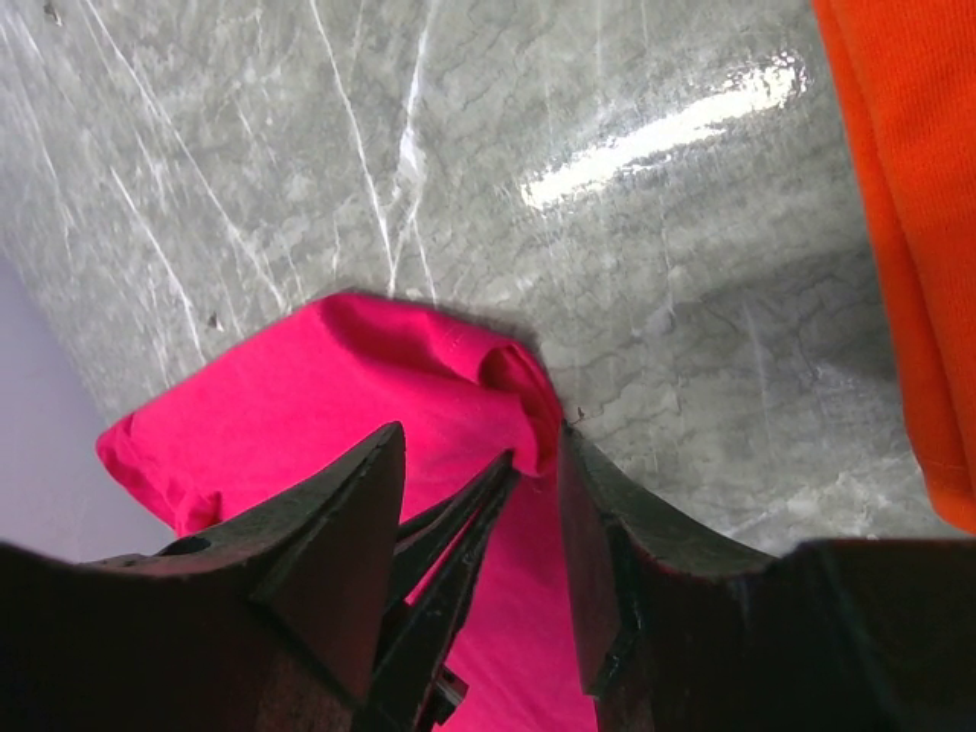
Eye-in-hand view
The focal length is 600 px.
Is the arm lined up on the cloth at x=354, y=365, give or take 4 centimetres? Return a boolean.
false
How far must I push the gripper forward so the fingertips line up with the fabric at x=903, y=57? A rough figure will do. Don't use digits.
one centimetre
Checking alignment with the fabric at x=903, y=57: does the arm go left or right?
right
